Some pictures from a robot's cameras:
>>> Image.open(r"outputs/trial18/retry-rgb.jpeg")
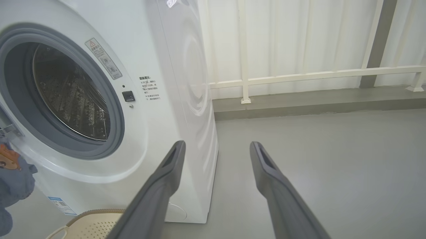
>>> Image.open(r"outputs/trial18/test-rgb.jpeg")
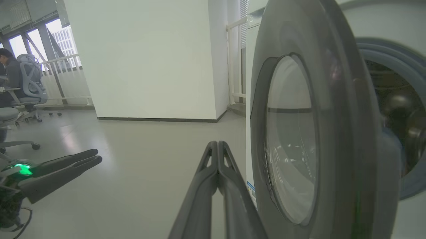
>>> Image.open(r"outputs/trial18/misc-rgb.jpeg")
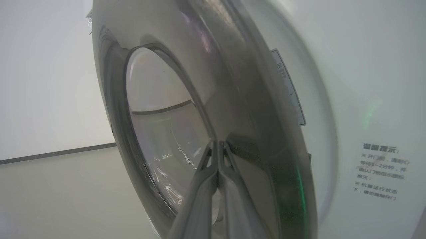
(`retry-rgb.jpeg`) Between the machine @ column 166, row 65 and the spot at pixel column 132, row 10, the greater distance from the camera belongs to the machine @ column 166, row 65.
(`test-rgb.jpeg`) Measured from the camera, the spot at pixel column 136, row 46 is 1705 millimeters away.
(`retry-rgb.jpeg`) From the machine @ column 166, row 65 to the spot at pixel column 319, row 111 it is 1114 millimeters.
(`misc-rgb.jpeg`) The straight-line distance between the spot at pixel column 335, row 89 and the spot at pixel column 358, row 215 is 123 millimeters.
